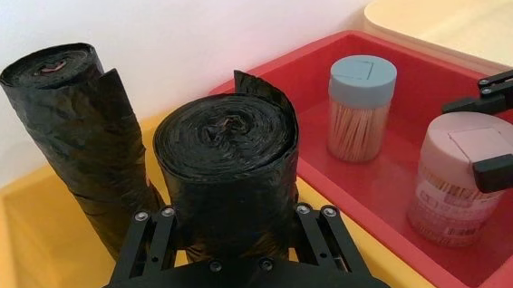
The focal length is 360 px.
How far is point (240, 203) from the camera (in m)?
0.118
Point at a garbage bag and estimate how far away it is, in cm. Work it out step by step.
Position in the image: (228, 164)
Endpoints: (161, 168), (296, 163)
Size in the image = sqrt((296 - 161)^2 + (168 - 163)^2) = 135 px
Actual size: about 4.6 cm
Depth = focal length * actual size / size in the image = 360 * 4.6 / 135 = 12.3 cm
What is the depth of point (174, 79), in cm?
29.9
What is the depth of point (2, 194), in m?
0.254
